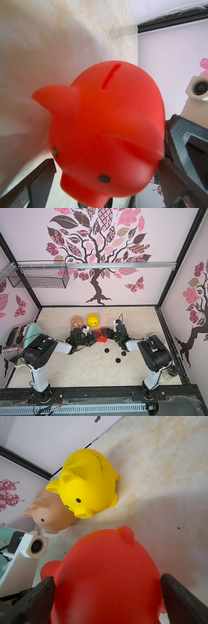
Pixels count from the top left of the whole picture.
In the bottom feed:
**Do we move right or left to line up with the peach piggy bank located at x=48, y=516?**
left

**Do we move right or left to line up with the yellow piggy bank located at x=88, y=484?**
left

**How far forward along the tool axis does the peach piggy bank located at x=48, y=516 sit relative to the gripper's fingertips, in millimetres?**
167

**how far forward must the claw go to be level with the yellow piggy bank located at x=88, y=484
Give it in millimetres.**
116

